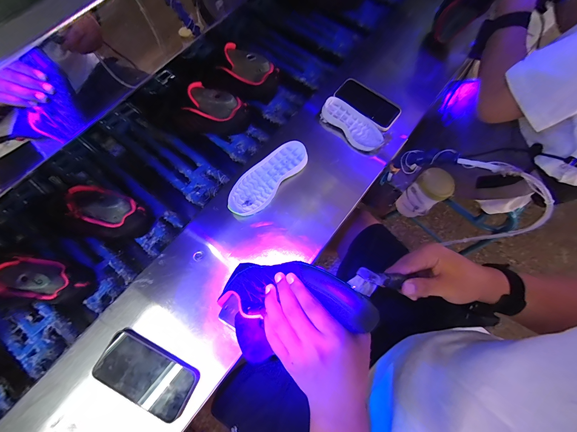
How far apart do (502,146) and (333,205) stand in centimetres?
46.2

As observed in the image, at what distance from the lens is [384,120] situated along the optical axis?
0.64 meters

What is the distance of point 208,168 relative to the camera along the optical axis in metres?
0.61

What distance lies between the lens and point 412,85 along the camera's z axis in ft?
2.68

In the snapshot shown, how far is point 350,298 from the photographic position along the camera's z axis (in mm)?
278

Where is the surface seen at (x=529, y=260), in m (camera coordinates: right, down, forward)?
(1.187, 0.217, 1.260)

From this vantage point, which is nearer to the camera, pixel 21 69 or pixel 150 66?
pixel 21 69

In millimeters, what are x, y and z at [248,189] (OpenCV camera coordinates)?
(-84, -57, 537)

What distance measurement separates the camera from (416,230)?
128.7 cm

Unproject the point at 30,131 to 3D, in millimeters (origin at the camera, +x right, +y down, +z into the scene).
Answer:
(-477, -157, 473)

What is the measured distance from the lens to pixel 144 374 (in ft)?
1.39

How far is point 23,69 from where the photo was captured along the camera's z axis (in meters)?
0.43

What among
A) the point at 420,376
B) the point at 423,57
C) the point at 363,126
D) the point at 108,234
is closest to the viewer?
the point at 420,376

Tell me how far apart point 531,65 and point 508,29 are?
0.10 meters

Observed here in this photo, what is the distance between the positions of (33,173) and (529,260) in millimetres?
1937

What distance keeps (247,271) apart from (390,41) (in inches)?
30.34

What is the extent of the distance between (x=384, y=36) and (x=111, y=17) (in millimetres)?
777

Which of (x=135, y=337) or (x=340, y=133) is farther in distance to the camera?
(x=340, y=133)

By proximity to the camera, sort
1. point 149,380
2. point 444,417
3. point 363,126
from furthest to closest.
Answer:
point 363,126 → point 149,380 → point 444,417

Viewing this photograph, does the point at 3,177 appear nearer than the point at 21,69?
No

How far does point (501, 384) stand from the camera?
0.873 ft

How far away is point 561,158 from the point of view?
1.776 feet

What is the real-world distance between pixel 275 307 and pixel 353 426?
14.7 cm
